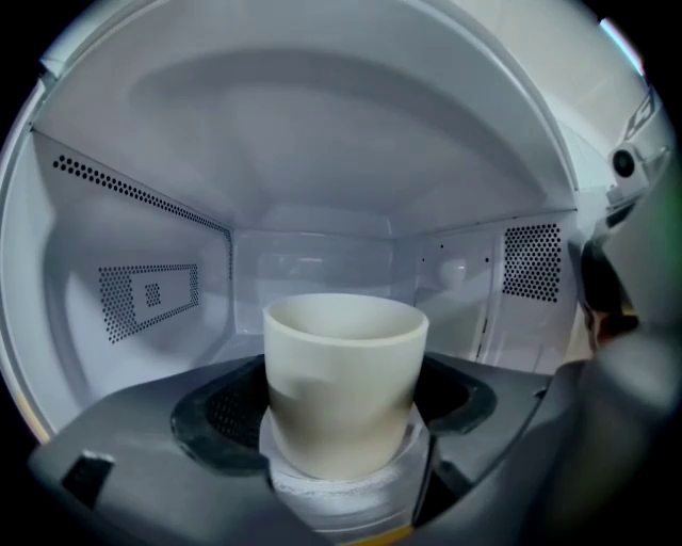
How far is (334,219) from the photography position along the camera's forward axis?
253 mm

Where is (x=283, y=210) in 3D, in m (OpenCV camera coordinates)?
(-0.088, -0.098, 0.231)

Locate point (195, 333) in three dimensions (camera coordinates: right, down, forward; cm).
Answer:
(-18.8, 7.7, 15.9)

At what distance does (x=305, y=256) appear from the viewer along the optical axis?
26.3 cm

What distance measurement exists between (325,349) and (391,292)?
0.861ft

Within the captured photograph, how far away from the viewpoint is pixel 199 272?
0.592ft

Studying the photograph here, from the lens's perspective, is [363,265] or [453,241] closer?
[453,241]

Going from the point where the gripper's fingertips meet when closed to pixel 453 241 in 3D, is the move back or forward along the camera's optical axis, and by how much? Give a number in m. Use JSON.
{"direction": "forward", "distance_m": 0.056}

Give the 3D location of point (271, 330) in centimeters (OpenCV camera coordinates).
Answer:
(-2.8, 2.3, 6.0)

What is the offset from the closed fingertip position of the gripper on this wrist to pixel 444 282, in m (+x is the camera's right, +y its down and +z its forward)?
(0.119, -0.043, 0.068)

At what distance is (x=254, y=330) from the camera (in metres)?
0.26

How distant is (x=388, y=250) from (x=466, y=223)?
15.2 centimetres

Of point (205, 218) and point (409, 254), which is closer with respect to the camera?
point (205, 218)

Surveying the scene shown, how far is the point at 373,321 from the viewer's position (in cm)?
9.9

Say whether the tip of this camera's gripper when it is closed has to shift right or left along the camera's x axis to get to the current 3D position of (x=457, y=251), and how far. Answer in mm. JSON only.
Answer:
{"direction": "right", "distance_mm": 126}

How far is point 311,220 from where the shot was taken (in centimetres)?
24.8

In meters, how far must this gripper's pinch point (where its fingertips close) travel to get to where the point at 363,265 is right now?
0.19

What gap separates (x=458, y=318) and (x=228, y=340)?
1.062ft

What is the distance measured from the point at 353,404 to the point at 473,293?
161 millimetres

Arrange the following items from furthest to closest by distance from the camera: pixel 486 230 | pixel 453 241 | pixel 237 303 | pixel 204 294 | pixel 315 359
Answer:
pixel 237 303, pixel 204 294, pixel 453 241, pixel 486 230, pixel 315 359

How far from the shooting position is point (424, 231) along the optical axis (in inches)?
8.31

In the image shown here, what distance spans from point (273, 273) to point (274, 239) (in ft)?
0.19

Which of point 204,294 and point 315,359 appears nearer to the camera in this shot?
point 315,359

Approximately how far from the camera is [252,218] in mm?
224

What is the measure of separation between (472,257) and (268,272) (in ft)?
0.93

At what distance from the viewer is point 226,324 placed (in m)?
0.23

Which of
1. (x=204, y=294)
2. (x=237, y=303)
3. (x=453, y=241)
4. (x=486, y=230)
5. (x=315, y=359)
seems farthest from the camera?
(x=237, y=303)
